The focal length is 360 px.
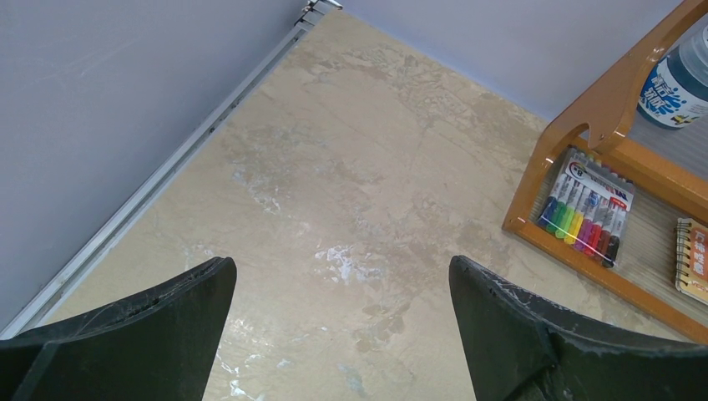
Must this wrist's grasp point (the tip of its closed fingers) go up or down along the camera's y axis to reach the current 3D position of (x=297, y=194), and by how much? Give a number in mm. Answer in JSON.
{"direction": "up", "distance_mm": 37}

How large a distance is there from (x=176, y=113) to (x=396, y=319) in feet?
1.174

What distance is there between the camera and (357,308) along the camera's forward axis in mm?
388

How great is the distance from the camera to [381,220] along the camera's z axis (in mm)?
431

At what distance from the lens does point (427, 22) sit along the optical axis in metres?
0.514

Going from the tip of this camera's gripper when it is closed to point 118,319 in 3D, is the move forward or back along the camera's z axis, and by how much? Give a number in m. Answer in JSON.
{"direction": "back", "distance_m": 0.068}

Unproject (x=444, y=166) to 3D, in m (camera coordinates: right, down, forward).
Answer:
(0.112, -0.049, 0.474)

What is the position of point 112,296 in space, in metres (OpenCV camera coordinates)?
(-0.248, 0.093, 0.357)

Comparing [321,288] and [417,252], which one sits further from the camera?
[417,252]

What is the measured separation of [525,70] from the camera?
0.497 meters

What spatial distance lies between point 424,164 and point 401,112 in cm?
8.4

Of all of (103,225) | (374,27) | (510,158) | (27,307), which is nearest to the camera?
(27,307)

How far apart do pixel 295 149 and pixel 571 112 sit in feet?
1.142

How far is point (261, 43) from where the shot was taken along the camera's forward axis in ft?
1.716

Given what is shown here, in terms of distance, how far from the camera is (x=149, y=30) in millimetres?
344

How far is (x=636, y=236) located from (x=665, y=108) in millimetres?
215

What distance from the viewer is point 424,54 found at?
54.7cm

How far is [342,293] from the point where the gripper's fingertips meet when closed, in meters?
0.255

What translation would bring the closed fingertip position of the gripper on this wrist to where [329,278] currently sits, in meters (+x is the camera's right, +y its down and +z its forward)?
(-0.025, 0.057, 0.248)

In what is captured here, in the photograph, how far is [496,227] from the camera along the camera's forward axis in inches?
17.75

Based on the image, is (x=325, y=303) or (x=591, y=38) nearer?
(x=325, y=303)

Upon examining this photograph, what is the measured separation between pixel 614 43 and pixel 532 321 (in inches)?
18.79

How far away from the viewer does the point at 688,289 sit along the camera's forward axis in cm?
42.3

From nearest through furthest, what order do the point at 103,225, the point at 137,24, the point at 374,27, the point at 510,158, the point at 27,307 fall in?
the point at 137,24 → the point at 27,307 → the point at 103,225 → the point at 510,158 → the point at 374,27

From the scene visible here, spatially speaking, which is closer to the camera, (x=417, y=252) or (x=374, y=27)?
(x=417, y=252)

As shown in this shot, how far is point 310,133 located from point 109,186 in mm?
237

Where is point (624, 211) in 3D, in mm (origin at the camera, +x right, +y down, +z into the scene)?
(335, 10, 448)
